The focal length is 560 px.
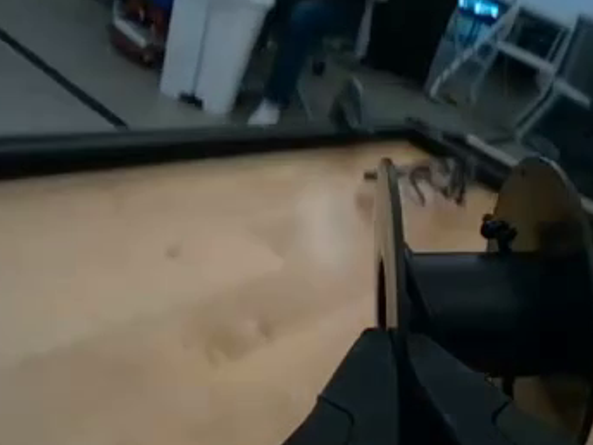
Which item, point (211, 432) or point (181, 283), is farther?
point (181, 283)

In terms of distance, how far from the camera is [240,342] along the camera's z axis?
272 millimetres

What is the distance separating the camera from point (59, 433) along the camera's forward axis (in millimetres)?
203

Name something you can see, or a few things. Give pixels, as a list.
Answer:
- small round black puck [549,299]

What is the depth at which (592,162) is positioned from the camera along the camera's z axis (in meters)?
2.759

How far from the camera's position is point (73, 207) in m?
0.329

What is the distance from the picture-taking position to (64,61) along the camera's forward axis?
277.4cm

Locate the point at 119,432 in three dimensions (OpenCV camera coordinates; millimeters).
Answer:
(-66, 78, 210)

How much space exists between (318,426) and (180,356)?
0.198m

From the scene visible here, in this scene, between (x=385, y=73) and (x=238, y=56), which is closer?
(x=238, y=56)

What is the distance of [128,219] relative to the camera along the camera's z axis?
0.334m

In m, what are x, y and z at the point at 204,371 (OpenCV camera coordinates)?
(-0.041, 0.067, 0.250)

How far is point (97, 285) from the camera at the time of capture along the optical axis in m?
0.278

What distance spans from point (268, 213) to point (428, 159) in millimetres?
292

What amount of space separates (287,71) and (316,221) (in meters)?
2.507

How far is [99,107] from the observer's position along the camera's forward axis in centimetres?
246.7

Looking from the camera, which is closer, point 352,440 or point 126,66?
point 352,440

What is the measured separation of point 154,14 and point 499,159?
2.822 meters
